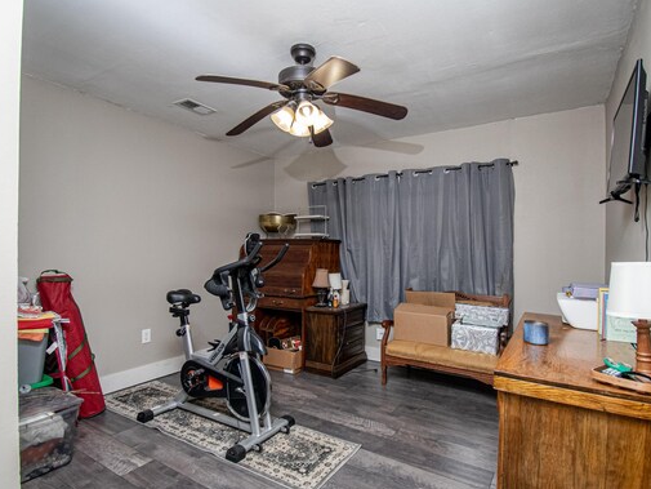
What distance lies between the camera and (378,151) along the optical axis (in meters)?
4.03

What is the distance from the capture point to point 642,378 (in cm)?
102

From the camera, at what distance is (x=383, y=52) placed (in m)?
2.24

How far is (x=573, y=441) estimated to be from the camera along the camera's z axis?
108 centimetres

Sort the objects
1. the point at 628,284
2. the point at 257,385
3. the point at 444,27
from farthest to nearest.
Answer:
the point at 257,385
the point at 444,27
the point at 628,284

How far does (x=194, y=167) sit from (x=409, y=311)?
2659 mm

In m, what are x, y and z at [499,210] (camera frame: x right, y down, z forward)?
(1.64, -0.31, 3.26)

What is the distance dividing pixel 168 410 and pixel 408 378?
6.89 ft

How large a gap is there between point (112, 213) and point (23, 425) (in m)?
1.75

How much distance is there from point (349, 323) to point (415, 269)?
35.7 inches

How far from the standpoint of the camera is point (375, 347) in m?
3.92

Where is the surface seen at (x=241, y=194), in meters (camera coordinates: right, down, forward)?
(-1.02, -0.61, 4.31)

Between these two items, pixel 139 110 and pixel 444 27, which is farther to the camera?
pixel 139 110

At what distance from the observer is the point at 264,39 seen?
2098mm

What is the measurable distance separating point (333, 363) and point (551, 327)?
76.6 inches

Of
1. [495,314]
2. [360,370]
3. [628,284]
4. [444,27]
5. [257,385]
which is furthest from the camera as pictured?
[360,370]

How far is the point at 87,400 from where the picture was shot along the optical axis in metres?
2.52

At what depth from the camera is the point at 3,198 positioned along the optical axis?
2.97 feet

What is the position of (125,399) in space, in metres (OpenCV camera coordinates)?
(-1.63, 1.26, 2.84)

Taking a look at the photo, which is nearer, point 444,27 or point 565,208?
point 444,27

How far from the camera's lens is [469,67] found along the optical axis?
7.90ft

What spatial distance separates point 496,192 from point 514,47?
1.41m

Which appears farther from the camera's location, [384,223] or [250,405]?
[384,223]
